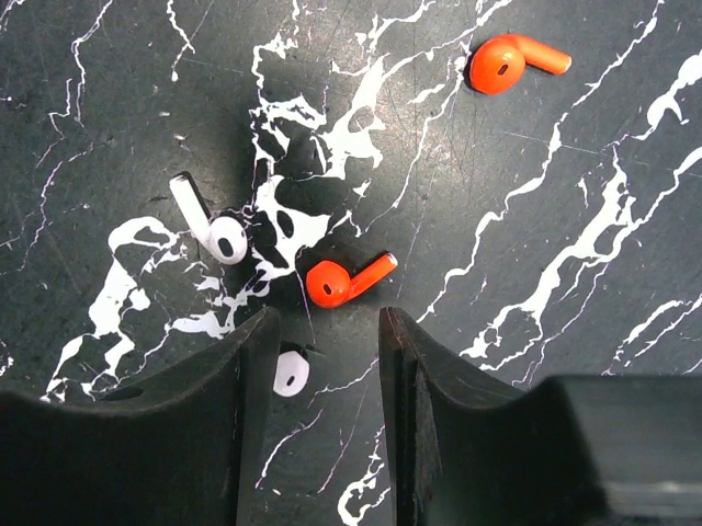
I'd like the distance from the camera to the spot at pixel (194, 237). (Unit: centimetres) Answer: Roughly 14.7 cm from the viewpoint.
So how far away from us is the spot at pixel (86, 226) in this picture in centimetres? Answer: Looks like 14.2 cm.
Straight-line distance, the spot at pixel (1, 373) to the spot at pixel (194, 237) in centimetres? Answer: It's about 9.1 cm.
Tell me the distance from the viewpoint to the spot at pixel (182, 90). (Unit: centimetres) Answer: I'd estimate 13.0 cm.
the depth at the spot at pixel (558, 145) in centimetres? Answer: It's roughly 15.0 cm from the lens.
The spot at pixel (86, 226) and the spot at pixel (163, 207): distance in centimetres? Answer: ~2.7 cm
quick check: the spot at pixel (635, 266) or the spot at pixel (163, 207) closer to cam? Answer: The spot at pixel (163, 207) is closer.
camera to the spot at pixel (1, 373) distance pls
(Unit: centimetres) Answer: It's roughly 15.7 cm from the lens.
